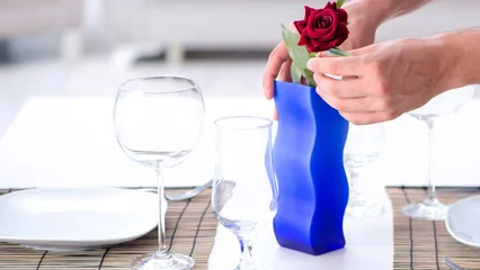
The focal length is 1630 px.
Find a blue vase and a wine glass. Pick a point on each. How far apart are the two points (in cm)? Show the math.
Blue vase: at (309, 171), depth ≈ 178.2 cm
Wine glass: at (159, 144), depth ≈ 170.9 cm
Offset in the image plane ≈ 15.9 cm
Depth offset = 178.2 − 170.9 = 7.3 cm
Distance = √(offset in the image plane² + depth offset²) = √(15.9² + 7.3²) = 17.5 cm
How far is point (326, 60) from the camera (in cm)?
174.1
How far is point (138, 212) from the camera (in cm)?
185.3
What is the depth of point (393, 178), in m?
2.05
